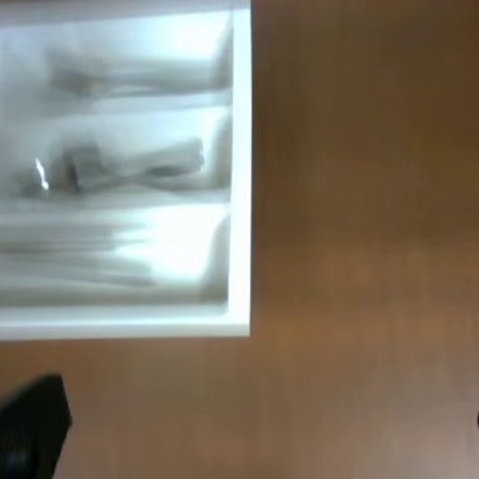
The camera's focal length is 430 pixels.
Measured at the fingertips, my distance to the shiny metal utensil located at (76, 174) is 44.8 centimeters.
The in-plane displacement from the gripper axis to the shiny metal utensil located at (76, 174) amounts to 21.5 centimeters left and 6.3 centimeters down.
